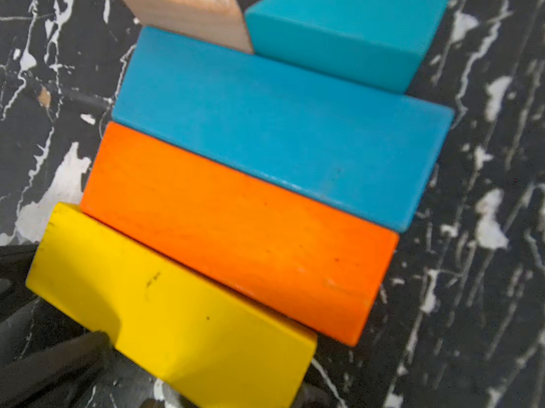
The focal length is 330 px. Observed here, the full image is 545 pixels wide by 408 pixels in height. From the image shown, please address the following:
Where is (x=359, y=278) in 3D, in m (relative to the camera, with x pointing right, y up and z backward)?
(0.019, -0.016, -0.076)

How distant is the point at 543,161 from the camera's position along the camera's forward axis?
97 mm

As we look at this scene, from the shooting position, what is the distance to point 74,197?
115 millimetres

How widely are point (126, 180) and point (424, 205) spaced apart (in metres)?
0.082

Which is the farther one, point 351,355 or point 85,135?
point 85,135

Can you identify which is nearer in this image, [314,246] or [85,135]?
[314,246]

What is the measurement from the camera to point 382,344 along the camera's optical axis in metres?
0.096

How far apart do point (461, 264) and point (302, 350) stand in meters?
0.051

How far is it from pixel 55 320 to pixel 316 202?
0.343ft

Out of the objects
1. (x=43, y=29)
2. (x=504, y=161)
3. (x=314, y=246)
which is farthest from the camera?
(x=43, y=29)

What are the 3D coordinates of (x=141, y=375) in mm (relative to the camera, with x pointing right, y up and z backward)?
(-45, -54, -104)

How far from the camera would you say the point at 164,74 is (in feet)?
0.272

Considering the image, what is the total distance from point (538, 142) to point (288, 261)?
7.2 cm

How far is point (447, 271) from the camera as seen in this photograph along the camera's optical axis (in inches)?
3.79

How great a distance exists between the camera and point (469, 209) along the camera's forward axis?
98mm

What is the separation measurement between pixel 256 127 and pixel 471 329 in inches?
2.94

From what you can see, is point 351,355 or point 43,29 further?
point 43,29

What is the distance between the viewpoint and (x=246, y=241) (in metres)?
0.079

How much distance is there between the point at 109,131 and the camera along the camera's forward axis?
0.084 metres

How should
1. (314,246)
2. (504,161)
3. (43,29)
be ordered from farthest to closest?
(43,29), (504,161), (314,246)

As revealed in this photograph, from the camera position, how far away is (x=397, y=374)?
94 millimetres

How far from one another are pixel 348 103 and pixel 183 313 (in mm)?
59

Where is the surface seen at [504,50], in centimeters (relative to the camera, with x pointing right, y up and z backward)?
(6.1, 3.8, -10.2)
